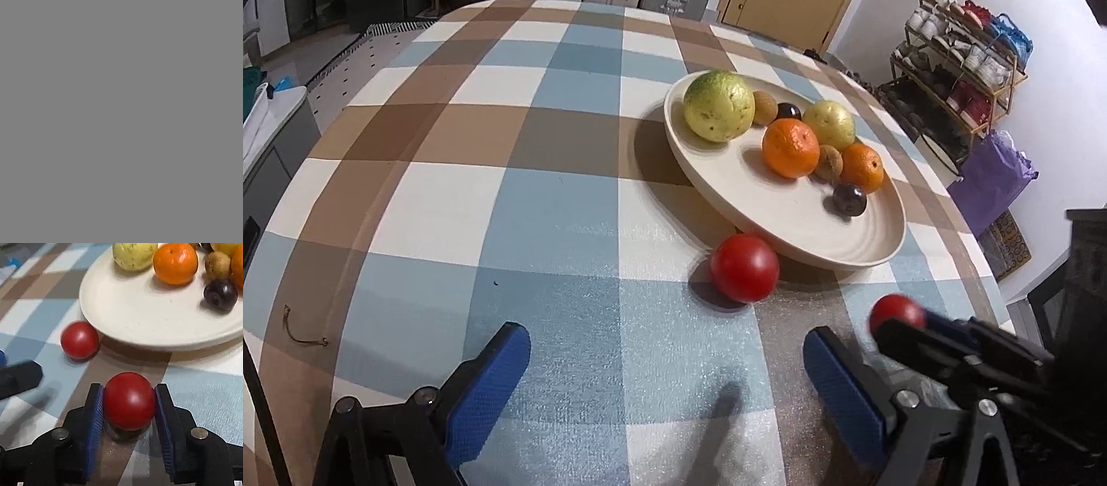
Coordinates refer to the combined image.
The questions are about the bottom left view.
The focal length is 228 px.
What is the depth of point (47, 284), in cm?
31.8
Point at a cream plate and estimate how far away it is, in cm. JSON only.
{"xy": [140, 316], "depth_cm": 19.9}
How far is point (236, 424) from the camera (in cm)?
11.5
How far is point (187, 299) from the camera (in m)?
0.192
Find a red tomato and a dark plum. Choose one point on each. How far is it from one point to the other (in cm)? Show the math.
Red tomato: pixel (129, 400), depth ≈ 11.0 cm
Dark plum: pixel (220, 295), depth ≈ 15.7 cm
Offset in the image plane ≈ 9.2 cm
Depth offset = 15.7 - 11.0 = 4.7 cm
Distance = √(offset in the image plane² + depth offset²) = √(9.2² + 4.7²) = 10.3 cm
